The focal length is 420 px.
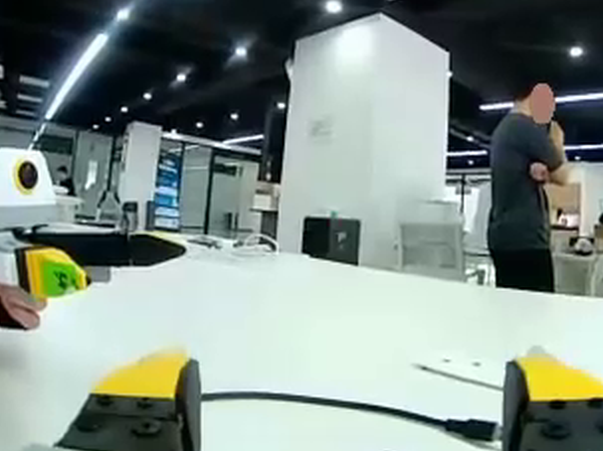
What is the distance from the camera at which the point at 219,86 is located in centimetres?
491.4

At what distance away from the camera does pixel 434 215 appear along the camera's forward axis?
261.3 cm

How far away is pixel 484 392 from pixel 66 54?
5.415 meters

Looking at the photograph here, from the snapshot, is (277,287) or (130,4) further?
(130,4)

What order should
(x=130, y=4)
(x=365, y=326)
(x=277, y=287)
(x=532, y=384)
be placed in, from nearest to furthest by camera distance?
(x=532, y=384) < (x=365, y=326) < (x=277, y=287) < (x=130, y=4)

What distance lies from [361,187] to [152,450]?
2893mm

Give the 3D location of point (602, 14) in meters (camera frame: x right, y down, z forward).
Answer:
(2.521, -1.703, 2.522)

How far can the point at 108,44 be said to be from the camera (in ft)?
13.572

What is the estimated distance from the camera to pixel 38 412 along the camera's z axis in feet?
0.767

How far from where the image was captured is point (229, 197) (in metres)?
5.280

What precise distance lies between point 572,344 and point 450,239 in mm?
2050

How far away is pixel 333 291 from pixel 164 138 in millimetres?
5283

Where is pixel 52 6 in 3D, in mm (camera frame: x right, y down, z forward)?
(-2589, -2042, 3252)

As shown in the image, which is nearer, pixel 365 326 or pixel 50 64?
pixel 365 326

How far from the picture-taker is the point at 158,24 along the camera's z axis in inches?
147.03

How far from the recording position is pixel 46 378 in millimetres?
288

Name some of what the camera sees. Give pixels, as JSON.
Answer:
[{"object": "cable", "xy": [325, 400]}]

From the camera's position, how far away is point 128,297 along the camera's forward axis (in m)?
0.613
